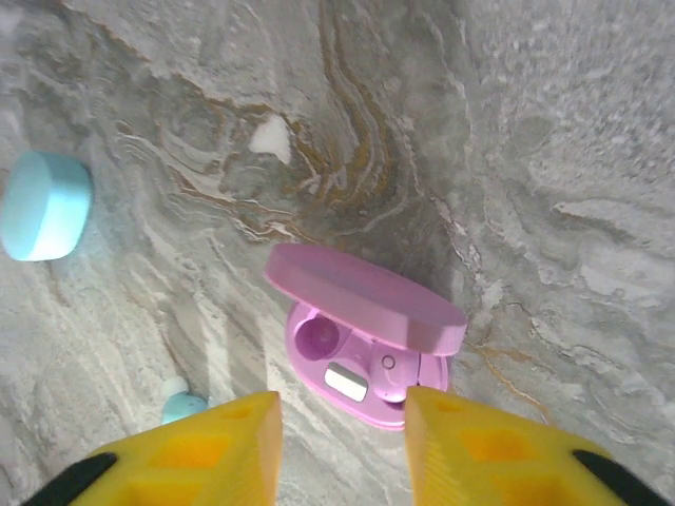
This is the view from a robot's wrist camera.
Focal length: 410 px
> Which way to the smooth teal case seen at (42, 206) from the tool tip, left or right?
Left for the smooth teal case seen at (42, 206).
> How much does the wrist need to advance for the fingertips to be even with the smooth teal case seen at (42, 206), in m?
0.124 m along the approach axis.
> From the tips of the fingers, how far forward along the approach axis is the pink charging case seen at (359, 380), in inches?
Approx. 1.4 in.
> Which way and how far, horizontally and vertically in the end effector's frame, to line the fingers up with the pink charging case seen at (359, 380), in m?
Move the gripper 0.006 m to the right and 0.023 m down.
